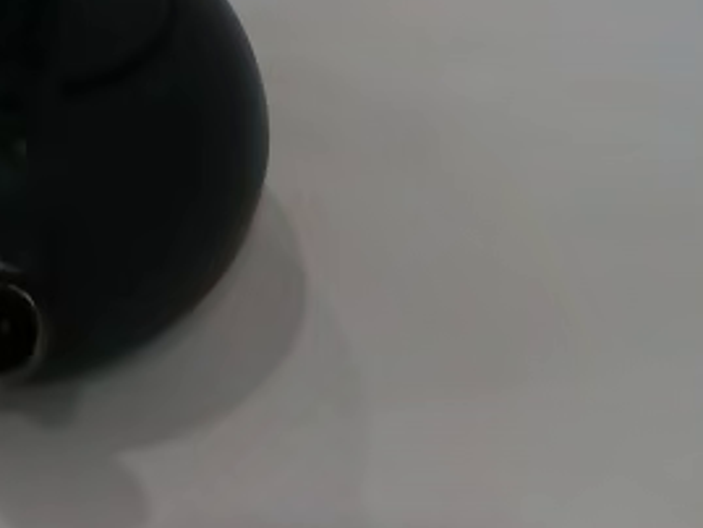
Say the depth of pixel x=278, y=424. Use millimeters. 370
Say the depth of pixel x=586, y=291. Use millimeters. 424
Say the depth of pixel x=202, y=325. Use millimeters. 386
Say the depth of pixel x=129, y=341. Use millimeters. 338
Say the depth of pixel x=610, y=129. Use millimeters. 472
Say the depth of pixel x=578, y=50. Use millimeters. 494
